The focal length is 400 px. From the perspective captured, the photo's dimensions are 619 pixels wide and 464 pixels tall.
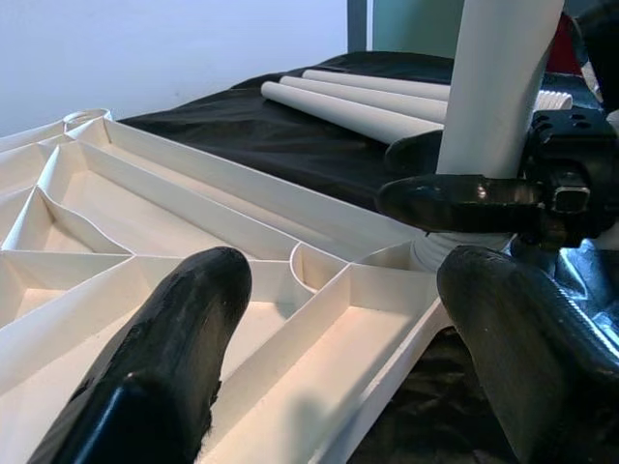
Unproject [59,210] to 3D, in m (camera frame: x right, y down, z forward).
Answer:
(-0.204, -0.017, 0.311)

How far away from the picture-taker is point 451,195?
0.17m

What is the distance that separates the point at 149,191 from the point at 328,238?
0.17 metres

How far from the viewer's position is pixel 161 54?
0.61 m

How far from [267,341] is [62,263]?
6.47 inches

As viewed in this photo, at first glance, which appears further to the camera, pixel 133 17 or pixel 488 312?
pixel 133 17

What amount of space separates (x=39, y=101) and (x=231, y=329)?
571 millimetres

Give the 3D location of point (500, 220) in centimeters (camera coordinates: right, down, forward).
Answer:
(8.3, -0.5, 17.3)

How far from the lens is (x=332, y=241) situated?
0.890 ft

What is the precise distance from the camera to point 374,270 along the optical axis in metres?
0.21

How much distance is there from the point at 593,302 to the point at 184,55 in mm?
644

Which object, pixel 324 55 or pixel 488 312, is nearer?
pixel 488 312

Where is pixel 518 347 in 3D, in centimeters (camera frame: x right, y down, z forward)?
(3.7, 2.1, 7.0)

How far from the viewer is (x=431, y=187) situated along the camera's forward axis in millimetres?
176

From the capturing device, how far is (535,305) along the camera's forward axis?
0.07 meters

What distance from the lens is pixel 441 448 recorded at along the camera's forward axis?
17.3cm

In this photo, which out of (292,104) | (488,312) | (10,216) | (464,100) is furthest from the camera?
(292,104)

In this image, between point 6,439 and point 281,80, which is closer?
point 6,439

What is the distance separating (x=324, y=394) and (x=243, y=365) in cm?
4.1

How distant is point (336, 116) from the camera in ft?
1.51

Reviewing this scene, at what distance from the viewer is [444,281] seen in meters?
0.10

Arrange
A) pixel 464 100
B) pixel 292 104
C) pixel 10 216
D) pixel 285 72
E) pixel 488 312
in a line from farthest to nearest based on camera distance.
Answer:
pixel 285 72
pixel 292 104
pixel 10 216
pixel 464 100
pixel 488 312

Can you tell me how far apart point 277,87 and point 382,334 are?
0.47 meters
